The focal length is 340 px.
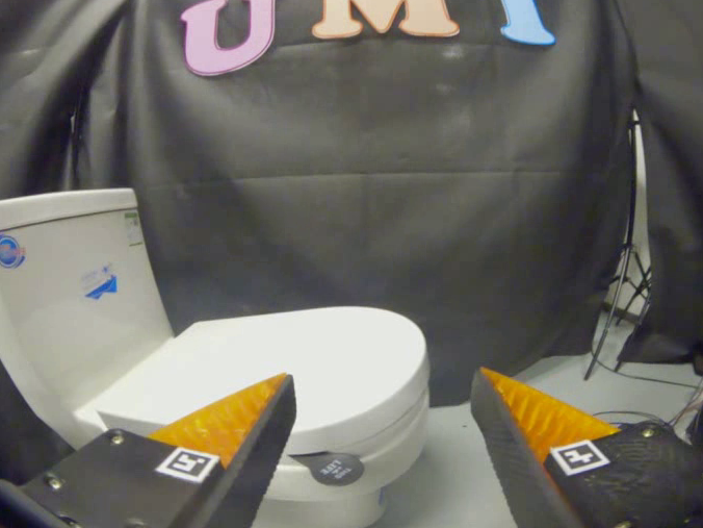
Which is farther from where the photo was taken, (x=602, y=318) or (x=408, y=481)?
(x=602, y=318)

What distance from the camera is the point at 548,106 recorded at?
63.7 cm

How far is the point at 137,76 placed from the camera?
71.2 cm

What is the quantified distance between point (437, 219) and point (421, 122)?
263mm

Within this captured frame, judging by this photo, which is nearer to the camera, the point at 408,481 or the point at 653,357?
the point at 408,481

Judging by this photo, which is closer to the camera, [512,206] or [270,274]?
[512,206]

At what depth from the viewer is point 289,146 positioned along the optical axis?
0.75 m

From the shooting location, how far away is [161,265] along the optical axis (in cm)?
85.0

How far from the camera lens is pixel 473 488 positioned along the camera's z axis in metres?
0.49

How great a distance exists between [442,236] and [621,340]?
2.698 ft

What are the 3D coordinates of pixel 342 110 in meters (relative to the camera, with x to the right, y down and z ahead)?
(-0.028, -0.406, 0.721)

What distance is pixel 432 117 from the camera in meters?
0.70

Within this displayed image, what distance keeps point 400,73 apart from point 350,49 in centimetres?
14.4

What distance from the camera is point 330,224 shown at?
2.576 ft

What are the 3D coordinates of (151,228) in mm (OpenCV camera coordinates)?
(-558, -104, 827)

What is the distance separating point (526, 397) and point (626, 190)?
948 millimetres

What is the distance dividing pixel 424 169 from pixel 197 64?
715 mm

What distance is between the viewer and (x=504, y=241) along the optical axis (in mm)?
739

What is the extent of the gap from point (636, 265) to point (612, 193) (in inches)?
13.18

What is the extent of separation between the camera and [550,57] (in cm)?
60.6

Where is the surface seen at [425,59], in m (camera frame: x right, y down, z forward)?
(0.165, -0.558, 0.663)
